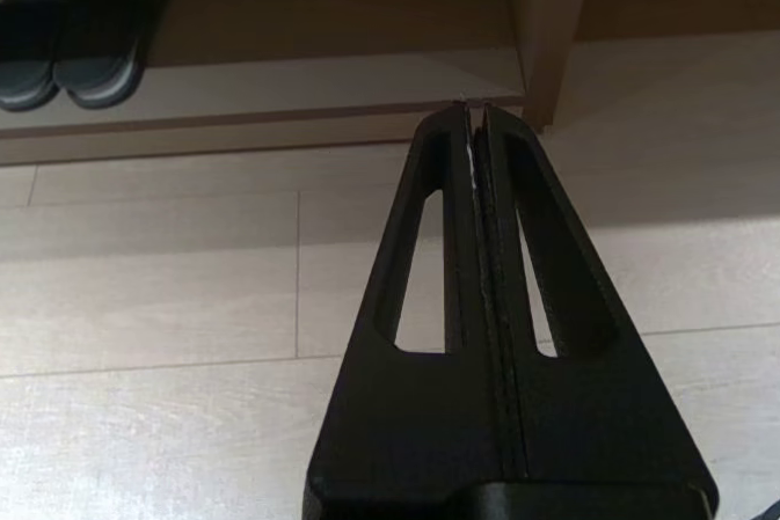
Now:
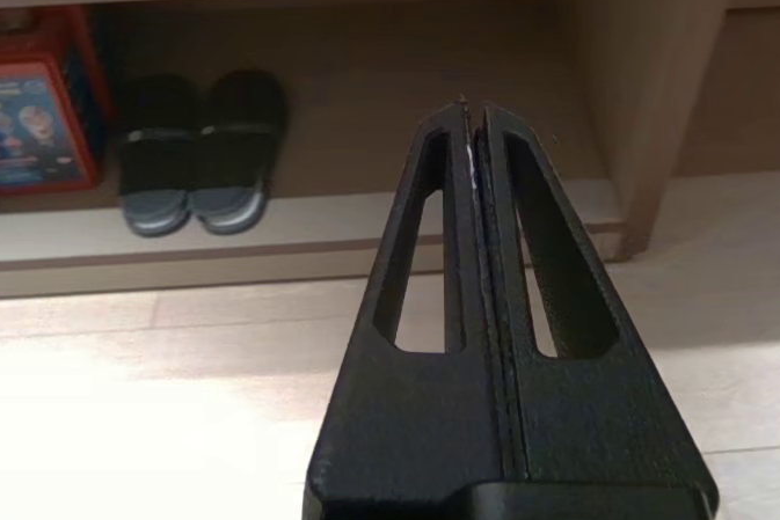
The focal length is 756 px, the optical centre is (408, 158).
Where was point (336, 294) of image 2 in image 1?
[221, 169]
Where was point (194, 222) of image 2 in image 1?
[62, 95]
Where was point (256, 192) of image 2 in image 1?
[128, 63]
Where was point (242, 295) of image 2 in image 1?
[123, 171]
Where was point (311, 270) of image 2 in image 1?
[193, 144]
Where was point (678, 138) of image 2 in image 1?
[575, 7]
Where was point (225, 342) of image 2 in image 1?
[102, 220]
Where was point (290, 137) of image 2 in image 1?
out of view
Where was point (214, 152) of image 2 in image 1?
[84, 16]
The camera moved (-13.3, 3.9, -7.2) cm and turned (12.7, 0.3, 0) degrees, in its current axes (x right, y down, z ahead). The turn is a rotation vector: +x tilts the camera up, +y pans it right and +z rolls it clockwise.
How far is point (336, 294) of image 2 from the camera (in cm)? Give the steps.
Same point in image 1: (221, 169)
Lens distortion: small
Without the rotation = (221, 169) rotated by (-12.7, -0.3, 0) degrees = (211, 340)
Shift in x = 211 - 336 = -125 px
Pixels from centre = 211 - 408 = -197 px
Depth = (focal length * move right - pixels from centre * move ahead) / shift = (756 * (-13.3) - (-197) * (-7.2)) / (-125) = (-10054.8 - 1418.4) / (-125) = -11473.2 / (-125) = 91.8 cm
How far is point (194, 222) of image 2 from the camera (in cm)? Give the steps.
Same point in image 1: (62, 95)
Lens distortion: small
Without the rotation = (62, 95) rotated by (-12.7, -0.3, 0) degrees = (55, 263)
Shift in x = 55 - 194 = -139 px
Pixels from centre = 55 - 408 = -353 px
Depth = (focal length * move right - pixels from centre * move ahead) / shift = (756 * (-13.3) - (-353) * (-7.2)) / (-139) = (-10054.8 - 2541.6) / (-139) = -12596.4 / (-139) = 90.6 cm
